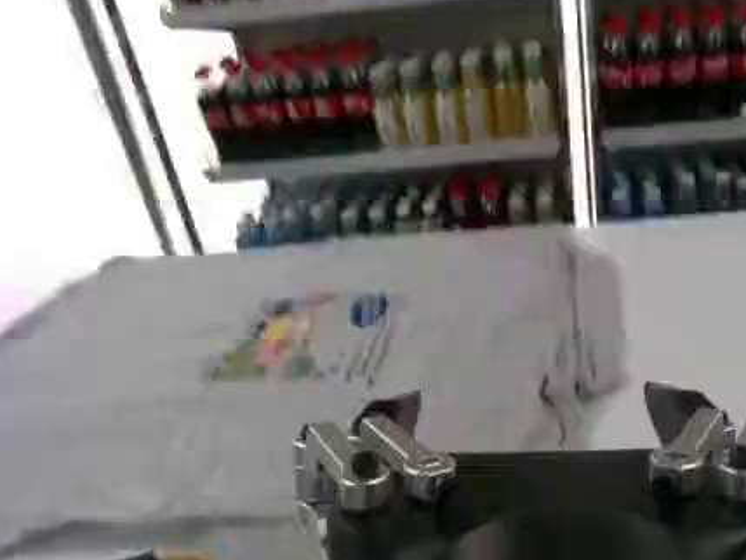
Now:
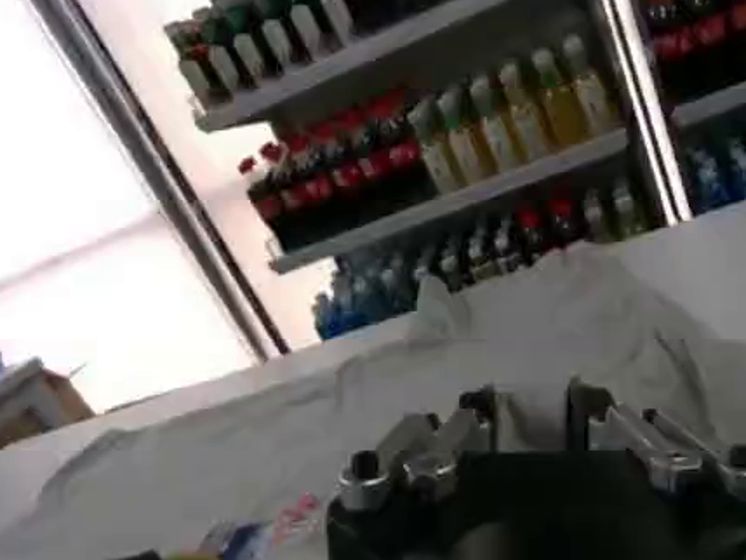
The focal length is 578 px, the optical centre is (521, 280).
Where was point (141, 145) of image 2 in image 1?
[92, 21]
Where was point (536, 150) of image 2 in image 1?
[478, 134]
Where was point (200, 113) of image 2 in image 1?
[167, 10]
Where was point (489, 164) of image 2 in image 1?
[434, 134]
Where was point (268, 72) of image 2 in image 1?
out of view
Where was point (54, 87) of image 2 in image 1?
out of view
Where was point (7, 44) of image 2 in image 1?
out of view
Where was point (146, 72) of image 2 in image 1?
out of view
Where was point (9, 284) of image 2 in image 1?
out of view
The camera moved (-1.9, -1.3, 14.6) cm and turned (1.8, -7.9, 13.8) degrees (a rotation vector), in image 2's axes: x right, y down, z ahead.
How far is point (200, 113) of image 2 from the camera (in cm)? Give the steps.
In image 1: (167, 10)
Lens distortion: small
Corrected for the turn = (167, 10) rotated by (-1.8, 7.9, -13.8) degrees = (225, 126)
Disparity in x = 225 - 200 = 25 px
Pixels from centre = 225 - 521 = -296 px
Depth = (focal length × move right - pixels from centre × move ahead) / disparity = (578 × (-1.9) - (-296) × 14.6) / 25 = (-1098.2 - (-4321.6)) / 25 = 3223.4 / 25 = 128.9 cm
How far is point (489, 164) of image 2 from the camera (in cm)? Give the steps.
In image 1: (434, 134)
Lens distortion: small
Corrected for the turn = (434, 134) rotated by (-1.8, 7.9, -13.8) degrees = (485, 170)
Disparity in y = 170 - 164 = 6 px, too small to triangulate
Depth ≈ 126.7 cm
